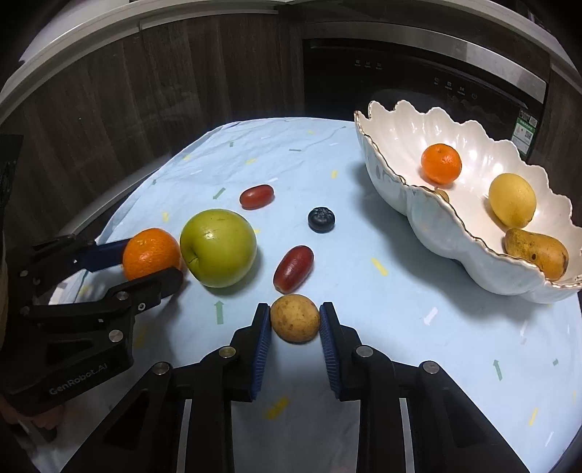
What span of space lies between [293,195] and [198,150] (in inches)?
6.95

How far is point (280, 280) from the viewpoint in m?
0.134

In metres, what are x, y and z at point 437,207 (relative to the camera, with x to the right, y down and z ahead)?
(0.069, -0.021, 0.091)

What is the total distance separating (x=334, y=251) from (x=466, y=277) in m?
0.109

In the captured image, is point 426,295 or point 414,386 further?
point 426,295

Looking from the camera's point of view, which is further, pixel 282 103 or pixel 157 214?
pixel 282 103

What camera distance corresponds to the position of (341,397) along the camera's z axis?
66mm

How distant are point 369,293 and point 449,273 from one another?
0.228ft

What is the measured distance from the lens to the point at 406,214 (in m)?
0.145

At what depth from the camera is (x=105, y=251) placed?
0.116 meters

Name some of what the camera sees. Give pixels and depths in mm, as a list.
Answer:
- small brown fruit (294, 318): 108 mm

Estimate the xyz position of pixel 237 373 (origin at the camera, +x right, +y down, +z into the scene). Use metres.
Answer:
(-0.020, 0.044, 0.070)

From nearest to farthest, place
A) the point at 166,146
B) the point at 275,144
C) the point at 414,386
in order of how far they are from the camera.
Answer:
the point at 414,386, the point at 275,144, the point at 166,146

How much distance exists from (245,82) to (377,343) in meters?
0.596

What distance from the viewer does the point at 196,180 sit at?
0.221m

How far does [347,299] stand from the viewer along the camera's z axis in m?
0.134

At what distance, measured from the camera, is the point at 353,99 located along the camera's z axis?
447mm

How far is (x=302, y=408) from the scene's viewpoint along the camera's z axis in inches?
3.72
